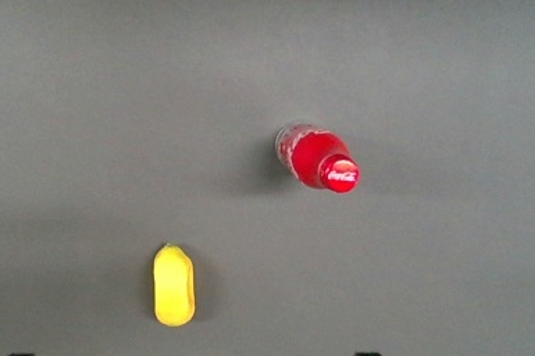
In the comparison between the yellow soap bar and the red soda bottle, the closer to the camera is the red soda bottle.
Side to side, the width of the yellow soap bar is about 1.6 in.
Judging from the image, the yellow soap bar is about 3.2 in long.
